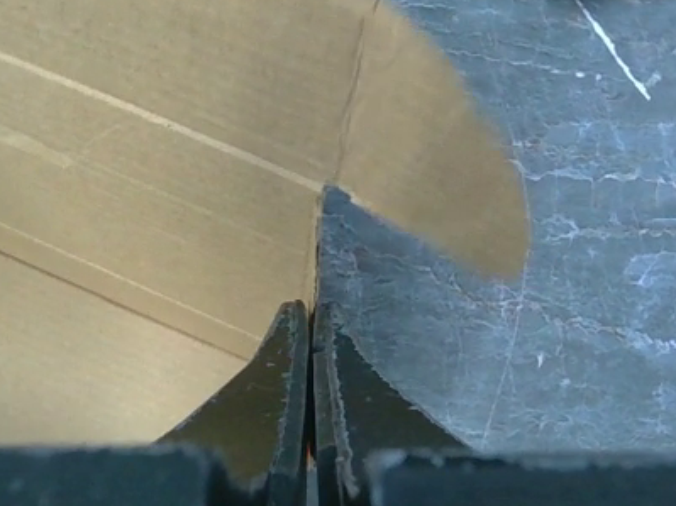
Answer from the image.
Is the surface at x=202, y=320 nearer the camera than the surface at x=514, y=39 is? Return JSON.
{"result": true}
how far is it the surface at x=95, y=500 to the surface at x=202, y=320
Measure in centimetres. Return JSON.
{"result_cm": 21.7}
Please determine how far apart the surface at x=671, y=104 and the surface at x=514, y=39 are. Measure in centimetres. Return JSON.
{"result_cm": 6.5}
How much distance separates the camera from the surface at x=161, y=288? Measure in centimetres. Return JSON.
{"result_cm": 23.1}
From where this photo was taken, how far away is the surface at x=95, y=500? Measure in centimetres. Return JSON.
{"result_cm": 3.3}
